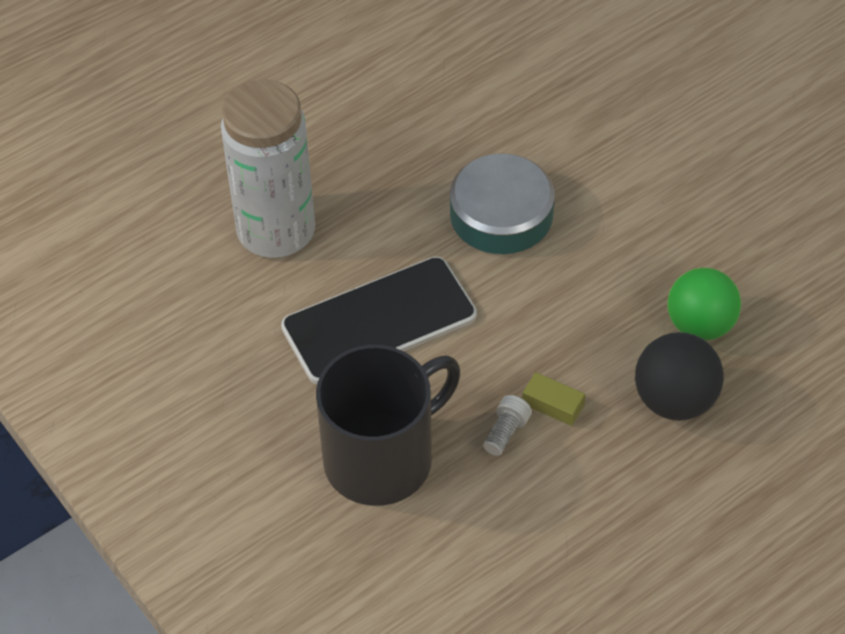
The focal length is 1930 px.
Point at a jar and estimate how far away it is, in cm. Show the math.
Pixel: (268, 167)
Endpoints: (228, 173), (309, 163)
Apparent size = √((309 - 228)² + (173 - 163)²) = 82 px
Real size ≈ 6.3 cm
Distance from the camera = focal length · real size / apparent size = 1930 · 6.3 / 82 = 148.3 cm
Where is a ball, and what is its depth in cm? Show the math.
Pixel: (679, 376)
Endpoints: (635, 376), (723, 376)
Apparent size = 723 - 635 = 88 px
Real size ≈ 6.5 cm
Distance from the camera = focal length · real size / apparent size = 1930 · 6.5 / 88 = 142.6 cm
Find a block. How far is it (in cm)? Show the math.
Pixel: (554, 399)
Endpoints: (527, 387), (580, 411)
Apparent size = √((580 - 527)² + (411 - 387)²) = 58 px
Real size ≈ 4.5 cm
Distance from the camera = focal length · real size / apparent size = 1930 · 4.5 / 58 = 149.7 cm
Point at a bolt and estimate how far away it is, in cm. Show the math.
Pixel: (507, 423)
Endpoints: (489, 452), (521, 399)
Apparent size = √((521 - 489)² + (452 - 399)²) = 62 px
Real size ≈ 4.7 cm
Distance from the camera = focal length · real size / apparent size = 1930 · 4.7 / 62 = 146.3 cm
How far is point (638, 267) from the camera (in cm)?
155.9
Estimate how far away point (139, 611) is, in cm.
242.3
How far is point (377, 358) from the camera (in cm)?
141.6
